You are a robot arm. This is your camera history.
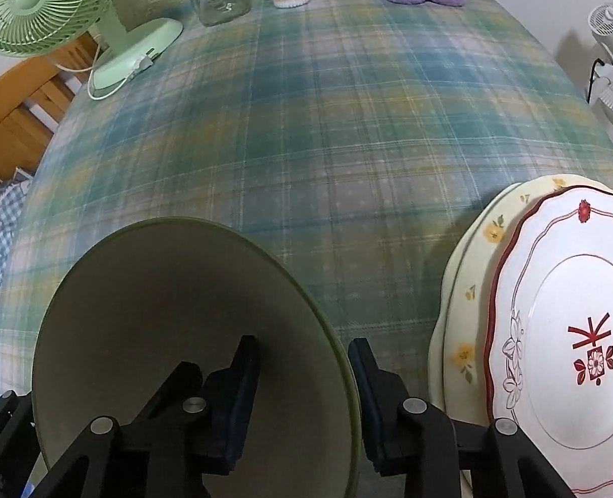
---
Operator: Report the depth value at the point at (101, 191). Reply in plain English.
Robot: 25.3 centimeters.
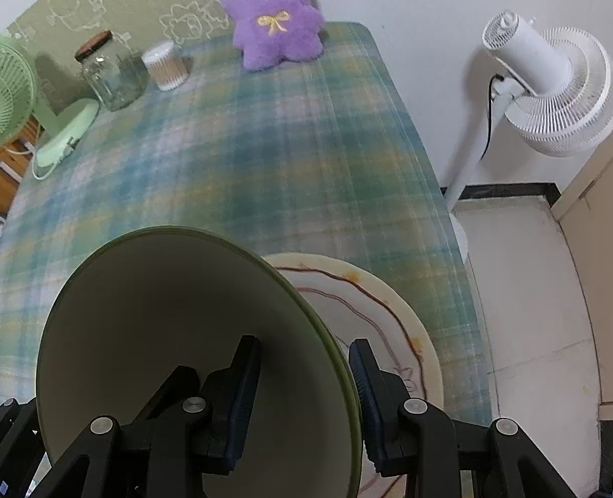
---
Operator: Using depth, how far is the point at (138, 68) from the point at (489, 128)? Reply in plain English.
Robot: Estimated: 70.5 centimeters.
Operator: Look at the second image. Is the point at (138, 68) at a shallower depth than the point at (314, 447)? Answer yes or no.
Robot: No.
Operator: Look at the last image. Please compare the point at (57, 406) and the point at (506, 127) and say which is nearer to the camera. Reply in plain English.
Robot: I'd say the point at (57, 406).
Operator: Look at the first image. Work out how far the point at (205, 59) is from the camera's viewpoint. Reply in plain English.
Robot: Roughly 30.8 centimeters.
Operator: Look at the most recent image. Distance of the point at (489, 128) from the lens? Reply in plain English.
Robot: Roughly 51.4 centimeters.
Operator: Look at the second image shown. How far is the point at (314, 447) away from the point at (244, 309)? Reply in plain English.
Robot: My estimate is 5.5 centimeters.
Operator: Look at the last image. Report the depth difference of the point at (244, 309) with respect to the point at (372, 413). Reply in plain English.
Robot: 3.6 centimeters farther.
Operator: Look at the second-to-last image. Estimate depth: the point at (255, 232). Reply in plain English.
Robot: Its depth is about 20.3 centimeters.
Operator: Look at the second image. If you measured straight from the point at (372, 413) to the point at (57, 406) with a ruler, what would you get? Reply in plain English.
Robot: It comes to 12.4 centimeters.
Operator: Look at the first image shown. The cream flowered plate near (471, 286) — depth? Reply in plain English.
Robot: 12.6 centimeters, roughly.
